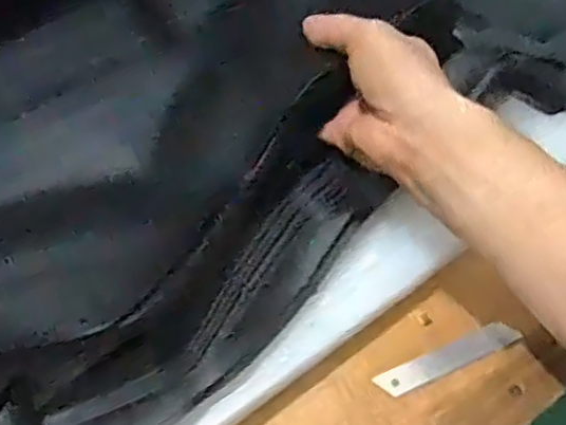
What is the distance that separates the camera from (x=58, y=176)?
44.7 cm

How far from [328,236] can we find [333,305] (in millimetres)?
43

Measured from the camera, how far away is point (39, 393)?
38.4 centimetres

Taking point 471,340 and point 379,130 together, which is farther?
point 471,340

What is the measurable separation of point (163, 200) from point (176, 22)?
0.133 m

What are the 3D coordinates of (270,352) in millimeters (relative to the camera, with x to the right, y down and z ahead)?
(-7, 84, 430)

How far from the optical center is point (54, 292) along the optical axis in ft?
1.331

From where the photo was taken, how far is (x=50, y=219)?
432 millimetres

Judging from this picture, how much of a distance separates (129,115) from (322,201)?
0.137m

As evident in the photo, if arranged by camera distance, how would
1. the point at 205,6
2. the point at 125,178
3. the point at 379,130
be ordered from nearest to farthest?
1. the point at 379,130
2. the point at 125,178
3. the point at 205,6

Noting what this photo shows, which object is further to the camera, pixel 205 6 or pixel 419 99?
pixel 205 6

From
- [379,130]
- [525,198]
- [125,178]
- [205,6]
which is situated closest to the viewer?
[525,198]

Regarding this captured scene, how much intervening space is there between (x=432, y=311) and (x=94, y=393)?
0.227 m

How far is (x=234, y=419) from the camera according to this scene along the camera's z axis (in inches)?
16.57

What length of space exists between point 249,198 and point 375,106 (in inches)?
3.69

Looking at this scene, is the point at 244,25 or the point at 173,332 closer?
the point at 173,332

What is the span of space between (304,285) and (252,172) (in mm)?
76

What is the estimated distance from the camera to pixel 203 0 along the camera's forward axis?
0.497 m

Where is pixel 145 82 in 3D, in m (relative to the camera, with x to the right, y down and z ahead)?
(-0.091, -0.085, 0.472)

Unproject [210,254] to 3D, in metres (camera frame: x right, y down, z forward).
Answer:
(-0.043, 0.025, 0.424)

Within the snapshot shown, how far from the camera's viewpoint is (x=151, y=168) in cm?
44.8

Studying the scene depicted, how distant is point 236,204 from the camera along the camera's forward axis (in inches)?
16.99

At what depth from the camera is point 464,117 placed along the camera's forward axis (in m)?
0.383
